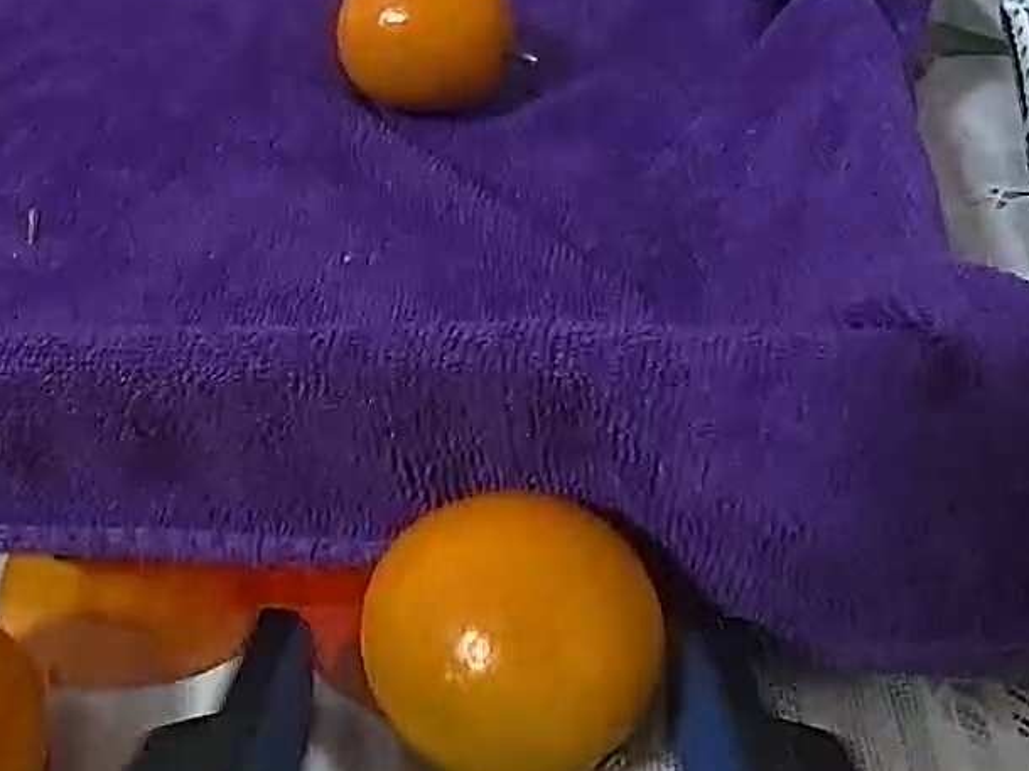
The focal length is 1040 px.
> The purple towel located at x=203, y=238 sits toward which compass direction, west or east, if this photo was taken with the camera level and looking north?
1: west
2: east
1
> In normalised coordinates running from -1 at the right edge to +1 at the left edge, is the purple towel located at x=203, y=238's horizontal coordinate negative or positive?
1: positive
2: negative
1
